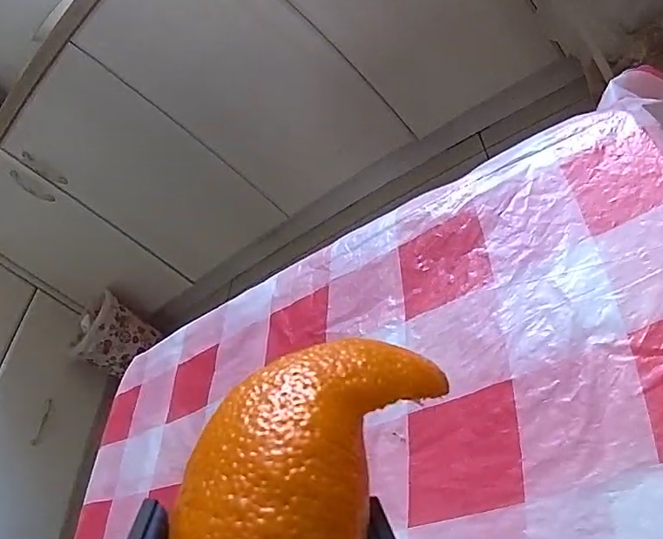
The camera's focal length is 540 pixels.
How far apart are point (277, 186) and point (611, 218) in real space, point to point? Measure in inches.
41.0 in
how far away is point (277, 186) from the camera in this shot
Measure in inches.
48.6 in
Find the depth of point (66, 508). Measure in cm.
118.9 cm
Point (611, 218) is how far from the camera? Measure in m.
0.240 m
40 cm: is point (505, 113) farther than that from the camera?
yes
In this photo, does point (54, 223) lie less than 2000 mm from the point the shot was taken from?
yes
